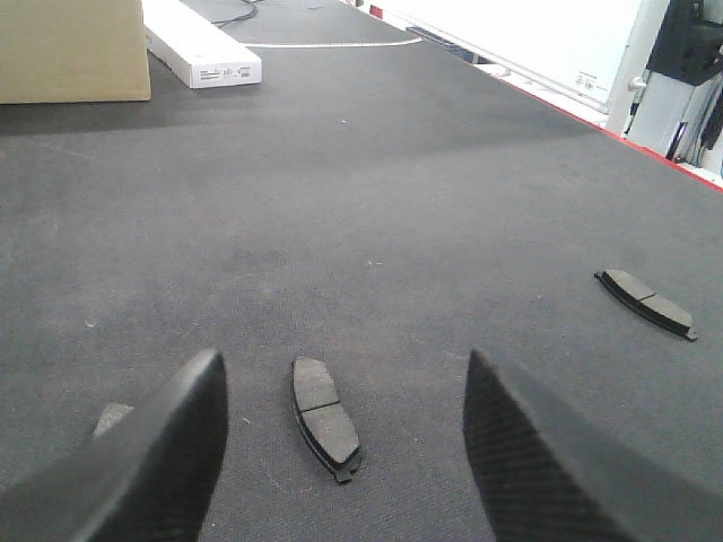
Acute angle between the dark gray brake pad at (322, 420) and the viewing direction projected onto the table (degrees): 28 deg
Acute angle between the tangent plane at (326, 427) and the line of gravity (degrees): 88 deg
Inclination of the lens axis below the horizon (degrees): 35 deg
